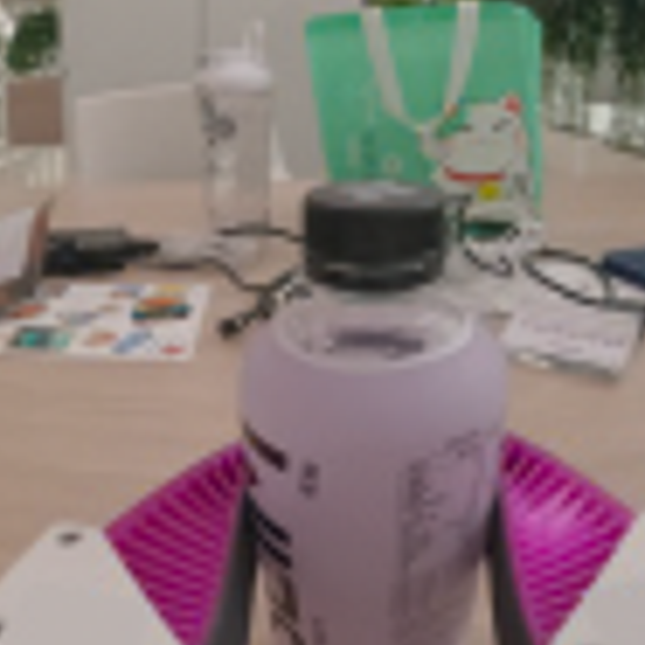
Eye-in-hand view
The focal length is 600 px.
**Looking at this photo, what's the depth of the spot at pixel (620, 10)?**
Approx. 306.2 cm.

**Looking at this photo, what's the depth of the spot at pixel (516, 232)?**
Approx. 63.8 cm.

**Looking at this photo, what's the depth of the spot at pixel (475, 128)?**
Approx. 61.8 cm.

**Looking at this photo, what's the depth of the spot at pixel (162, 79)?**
Approx. 282.3 cm.

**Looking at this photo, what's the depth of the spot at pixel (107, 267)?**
Approx. 60.1 cm.

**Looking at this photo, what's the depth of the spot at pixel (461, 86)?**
Approx. 60.4 cm.

